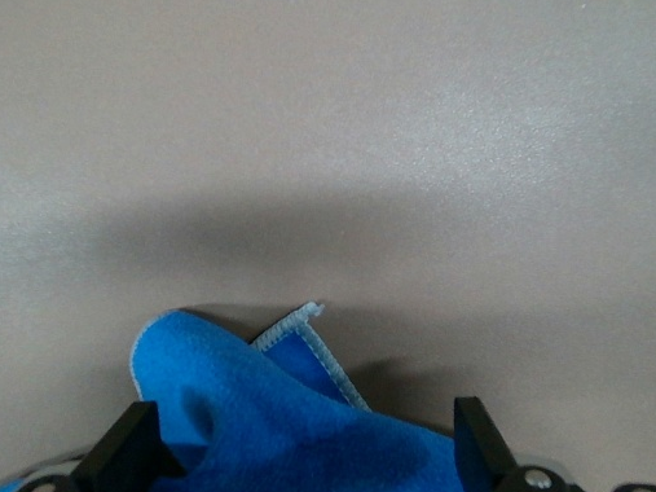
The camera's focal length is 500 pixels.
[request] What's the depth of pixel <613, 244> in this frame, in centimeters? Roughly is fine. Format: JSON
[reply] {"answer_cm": 18}
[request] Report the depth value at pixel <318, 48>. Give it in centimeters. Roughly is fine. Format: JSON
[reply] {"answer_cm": 18}
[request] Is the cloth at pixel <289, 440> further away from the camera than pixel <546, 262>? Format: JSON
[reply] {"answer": false}
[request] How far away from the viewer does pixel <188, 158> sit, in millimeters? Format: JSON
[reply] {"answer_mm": 193}
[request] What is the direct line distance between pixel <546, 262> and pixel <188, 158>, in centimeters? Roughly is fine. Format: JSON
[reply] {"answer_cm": 14}
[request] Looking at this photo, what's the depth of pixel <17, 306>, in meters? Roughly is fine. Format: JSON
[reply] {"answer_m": 0.21}
